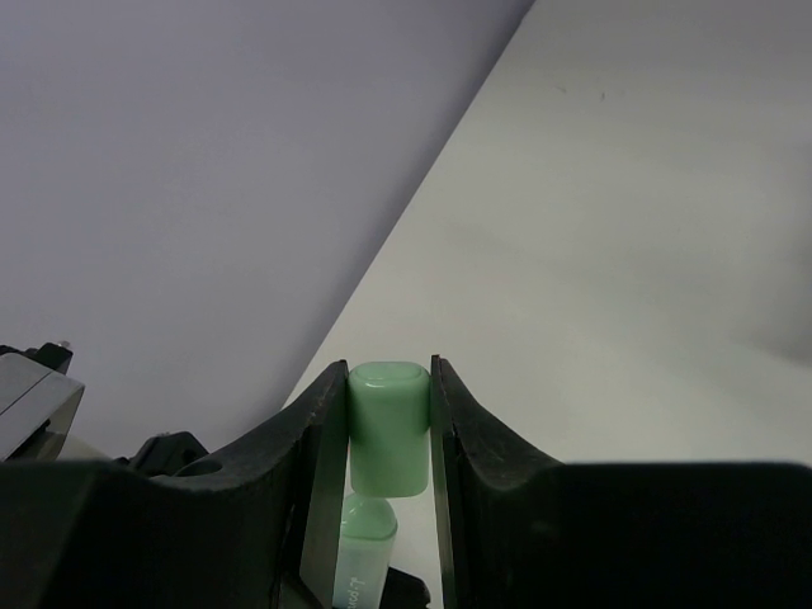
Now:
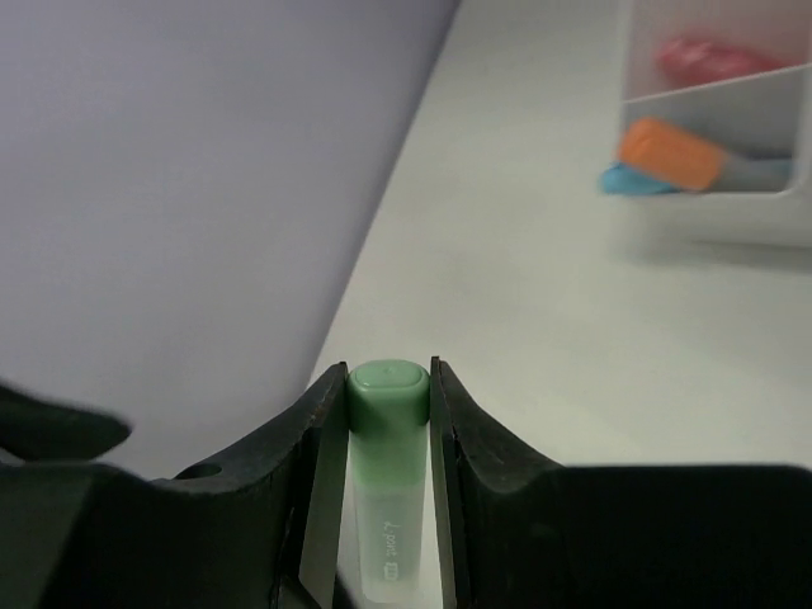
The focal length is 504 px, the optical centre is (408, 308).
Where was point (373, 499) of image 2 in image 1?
moved
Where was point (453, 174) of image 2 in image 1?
[505, 197]
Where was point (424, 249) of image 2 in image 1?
[461, 274]
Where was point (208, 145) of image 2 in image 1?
[224, 104]
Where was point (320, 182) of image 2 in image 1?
[340, 171]
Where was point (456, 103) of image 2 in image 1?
[511, 117]
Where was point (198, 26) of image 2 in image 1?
out of view
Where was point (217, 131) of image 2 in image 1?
[238, 90]
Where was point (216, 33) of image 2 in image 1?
out of view
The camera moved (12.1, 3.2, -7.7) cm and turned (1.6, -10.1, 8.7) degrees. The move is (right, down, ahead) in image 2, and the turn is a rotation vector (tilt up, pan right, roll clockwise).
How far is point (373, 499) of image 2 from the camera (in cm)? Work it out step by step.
Match in image 1: it moved, so can't triangulate
Estimated depth ≈ 16.3 cm
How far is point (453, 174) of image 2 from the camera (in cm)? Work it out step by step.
Match in image 1: (505, 197)
Lens distortion: small
Corrected for the turn = (505, 197) rotated by (-1.6, 10.1, -8.7) degrees = (582, 186)
Parallax in x = 582 - 453 = 129 px
Pixels from centre = 582 - 408 = 174 px
Depth = (focal length · move right - pixels from centre · move ahead) / parallax = (504 · 12.1 - 174 · (-7.7)) / 129 = (6098.4 - (-1339.8)) / 129 = 7438.2 / 129 = 57.7 cm
